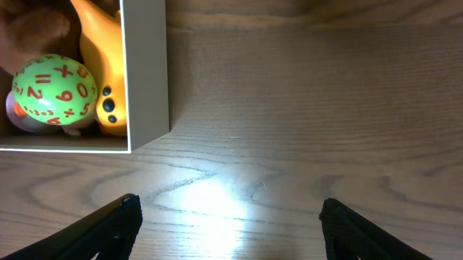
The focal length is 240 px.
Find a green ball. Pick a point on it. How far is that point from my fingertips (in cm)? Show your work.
Where the fingertips would meet: pixel (228, 215), depth ≈ 9.5 cm
Green ball: pixel (55, 91), depth ≈ 19.8 cm
Ahead = object depth - fingertip depth = 19.8 - 9.5 = 10.3 cm
Right of the fingertips ≈ -14.8 cm
Down from the fingertips ≈ -6.7 cm
Total distance = √(ahead² + right² + down²) = √(10.3² + (-14.8)² + (-6.7)²) = 19.2 cm
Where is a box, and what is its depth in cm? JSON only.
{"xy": [142, 13], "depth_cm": 22.4}
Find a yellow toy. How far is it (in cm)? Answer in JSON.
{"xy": [102, 31], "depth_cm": 23.3}
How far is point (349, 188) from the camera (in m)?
0.300
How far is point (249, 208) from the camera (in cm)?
31.7
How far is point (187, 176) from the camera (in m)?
0.318
